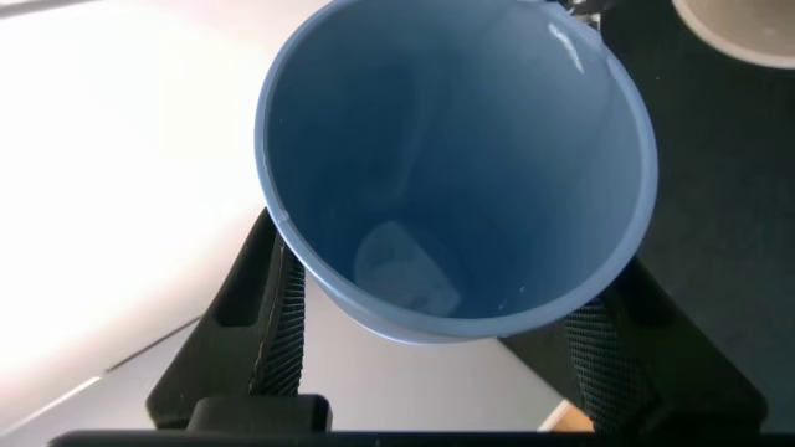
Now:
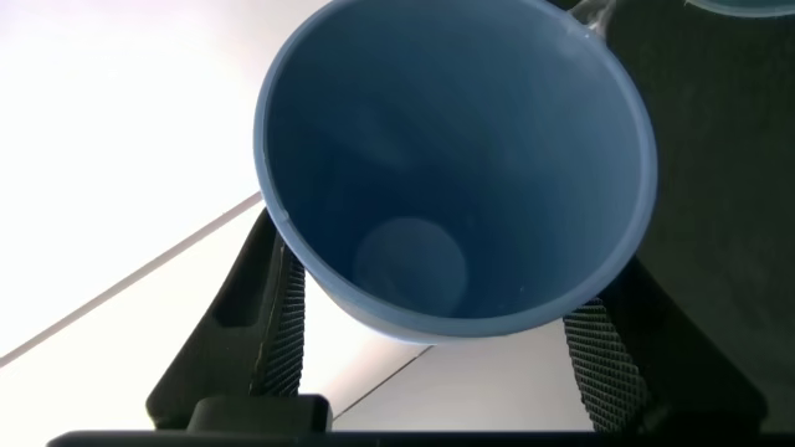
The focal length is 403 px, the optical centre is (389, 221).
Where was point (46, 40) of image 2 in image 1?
out of view
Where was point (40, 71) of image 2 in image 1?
out of view
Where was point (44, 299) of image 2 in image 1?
out of view
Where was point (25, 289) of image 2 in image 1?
out of view
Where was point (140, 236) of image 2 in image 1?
out of view
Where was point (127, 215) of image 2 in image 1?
out of view
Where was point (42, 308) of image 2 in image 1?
out of view
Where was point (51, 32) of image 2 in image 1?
out of view
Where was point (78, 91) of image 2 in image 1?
out of view
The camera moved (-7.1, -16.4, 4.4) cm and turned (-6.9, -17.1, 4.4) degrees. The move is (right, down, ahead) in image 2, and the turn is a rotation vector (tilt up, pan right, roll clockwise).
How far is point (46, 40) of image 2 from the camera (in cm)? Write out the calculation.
In image 1: out of view, so can't triangulate
Depth ≈ 41.9 cm
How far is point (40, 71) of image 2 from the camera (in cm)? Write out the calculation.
In image 1: out of view, so can't triangulate
Depth ≈ 42.7 cm
